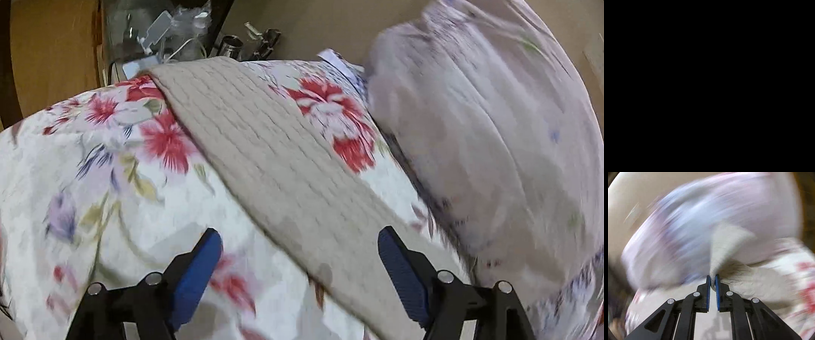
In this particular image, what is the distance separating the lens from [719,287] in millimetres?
88

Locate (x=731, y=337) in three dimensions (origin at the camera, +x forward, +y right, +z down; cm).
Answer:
(17.3, 4.6, 19.6)

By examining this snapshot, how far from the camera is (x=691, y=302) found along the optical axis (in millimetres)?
66

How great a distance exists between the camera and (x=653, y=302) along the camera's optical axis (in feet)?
1.297

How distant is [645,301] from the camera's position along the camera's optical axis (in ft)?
1.419

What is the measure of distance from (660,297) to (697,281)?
226 mm

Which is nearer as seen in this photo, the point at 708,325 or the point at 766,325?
the point at 766,325

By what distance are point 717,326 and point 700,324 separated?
5.6 centimetres

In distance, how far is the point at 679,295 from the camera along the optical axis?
373mm

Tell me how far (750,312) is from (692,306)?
0.043m

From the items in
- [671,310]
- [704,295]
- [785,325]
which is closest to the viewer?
[785,325]

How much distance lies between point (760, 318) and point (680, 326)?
0.161ft

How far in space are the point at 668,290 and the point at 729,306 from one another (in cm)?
45.6

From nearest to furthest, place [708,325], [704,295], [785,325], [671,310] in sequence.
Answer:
[785,325] < [671,310] < [704,295] < [708,325]

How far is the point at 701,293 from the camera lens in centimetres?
8.0

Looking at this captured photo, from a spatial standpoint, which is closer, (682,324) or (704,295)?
(682,324)

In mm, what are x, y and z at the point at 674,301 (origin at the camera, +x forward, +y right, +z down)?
(67, -29, 35)

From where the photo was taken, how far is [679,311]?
63mm

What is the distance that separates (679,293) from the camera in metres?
0.386

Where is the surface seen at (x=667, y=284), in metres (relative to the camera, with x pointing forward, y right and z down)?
(0.425, -0.215, 0.133)

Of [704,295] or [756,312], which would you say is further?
[704,295]

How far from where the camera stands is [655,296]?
42.9 cm
